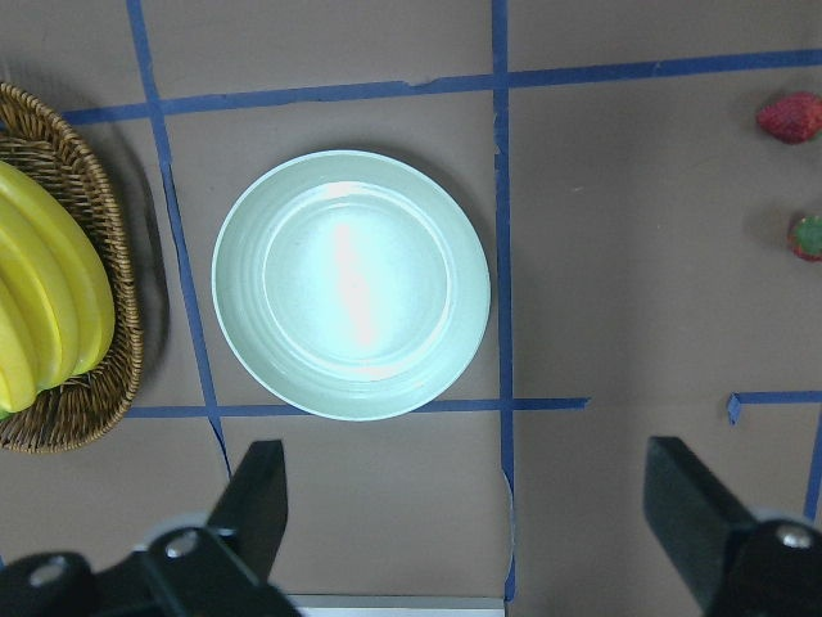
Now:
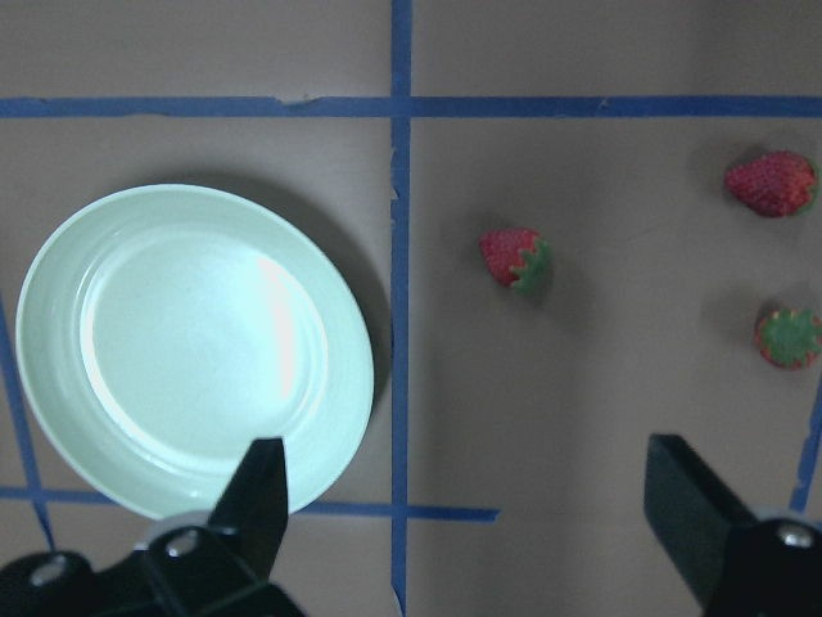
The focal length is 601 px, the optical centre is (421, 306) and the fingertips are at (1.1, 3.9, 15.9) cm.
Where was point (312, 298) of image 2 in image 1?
[442, 233]
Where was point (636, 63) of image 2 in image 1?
[681, 33]
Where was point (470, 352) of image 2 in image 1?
[560, 271]
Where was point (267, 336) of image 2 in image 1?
[403, 267]
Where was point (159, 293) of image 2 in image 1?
[317, 241]
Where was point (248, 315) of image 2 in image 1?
[388, 252]
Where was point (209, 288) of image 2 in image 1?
[357, 233]
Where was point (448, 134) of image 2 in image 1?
[538, 99]
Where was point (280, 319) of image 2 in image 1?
[414, 253]
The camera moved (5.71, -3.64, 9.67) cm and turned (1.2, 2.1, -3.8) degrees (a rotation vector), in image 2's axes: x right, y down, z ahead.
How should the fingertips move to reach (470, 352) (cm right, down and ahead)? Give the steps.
Same point in image 1: (560, 271)
Lens distortion: small
With the camera's turn undone = (560, 271) rotated by (-1.2, -2.1, 3.8) degrees = (538, 292)
Disparity in x = 538 - 470 = 68 px
Pixels from centre = 538 - 421 = 117 px
Depth = (focal length * move right - pixels from centre * move ahead) / disparity = (601 * 5.71 - 117 * 9.67) / 68 = (3431.71 - 1131.39) / 68 = 2300.32 / 68 = 33.8 cm
Right of the camera = (x - centre x) * depth / focal length = (470 - 421) * 33.8 / 601 = 2.8 cm
Down from the camera = (y - centre y) * depth / focal length = (352 - 306) * 33.8 / 601 = 2.6 cm
From the fingertips = (right, down, depth) - fingertips = (2.8, 2.6, 33.8) - (1.1, 3.9, 15.9) = (1.7, -1.3, 17.9) cm
Between the fingers? no
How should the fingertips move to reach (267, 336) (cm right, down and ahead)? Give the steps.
Same point in image 1: (403, 267)
Lens distortion: small
With the camera's turn undone = (403, 267) rotated by (-1.2, -2.1, 3.8) degrees = (383, 278)
Disparity in x = 383 - 267 = 116 px
Pixels from centre = 383 - 421 = -38 px
Depth = (focal length * move right - pixels from centre * move ahead) / disparity = (601 * 5.71 - (-38) * 9.67) / 116 = (3431.71 - (-367.46)) / 116 = 3799.17 / 116 = 32.8 cm
Right of the camera = (x - centre x) * depth / focal length = (267 - 421) * 32.8 / 601 = -8.4 cm
Down from the camera = (y - centre y) * depth / focal length = (336 - 306) * 32.8 / 601 = 1.6 cm
From the fingertips = (right, down, depth) - fingertips = (-8.4, 1.6, 32.8) - (1.1, 3.9, 15.9) = (-9.5, -2.3, 16.9) cm
Between the fingers? no
